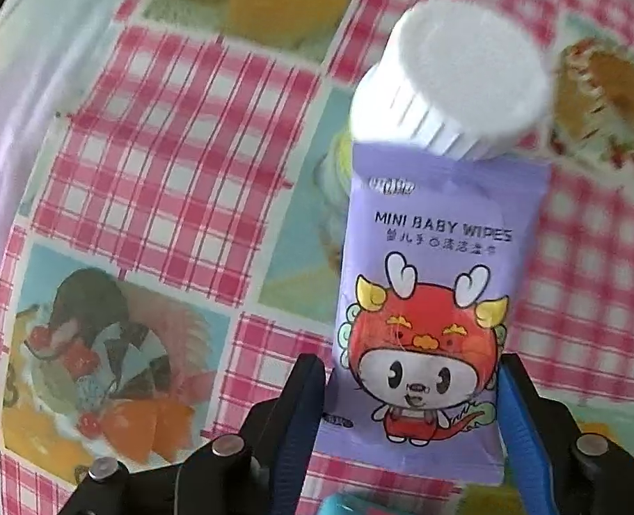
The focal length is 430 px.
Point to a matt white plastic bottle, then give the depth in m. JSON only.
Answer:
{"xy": [447, 83], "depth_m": 0.103}

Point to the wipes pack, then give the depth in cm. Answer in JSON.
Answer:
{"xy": [426, 300], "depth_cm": 10.8}

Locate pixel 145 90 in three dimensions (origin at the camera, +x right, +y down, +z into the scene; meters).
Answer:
(-0.094, -0.086, 0.201)

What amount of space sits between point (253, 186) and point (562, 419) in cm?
16.2

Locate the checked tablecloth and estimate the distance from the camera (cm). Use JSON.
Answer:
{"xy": [163, 140], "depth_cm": 19.7}

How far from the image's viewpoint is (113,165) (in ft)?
0.64

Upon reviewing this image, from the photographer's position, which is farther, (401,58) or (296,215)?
(296,215)

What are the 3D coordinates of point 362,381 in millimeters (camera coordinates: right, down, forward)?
(12, 34, 113)

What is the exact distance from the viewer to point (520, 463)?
3.18 inches

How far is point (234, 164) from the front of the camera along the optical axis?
0.20 meters

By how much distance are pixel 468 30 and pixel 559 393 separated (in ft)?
0.60

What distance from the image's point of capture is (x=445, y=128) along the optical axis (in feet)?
0.34

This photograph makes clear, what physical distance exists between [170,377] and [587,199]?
0.782 feet

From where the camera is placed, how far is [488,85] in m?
0.10

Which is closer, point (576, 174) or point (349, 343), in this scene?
point (349, 343)

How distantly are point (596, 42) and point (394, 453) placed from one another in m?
0.28

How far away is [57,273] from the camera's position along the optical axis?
185 mm

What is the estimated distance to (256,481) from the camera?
0.07m

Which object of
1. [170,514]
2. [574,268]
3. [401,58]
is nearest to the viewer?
[170,514]

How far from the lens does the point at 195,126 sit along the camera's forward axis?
7.89 inches
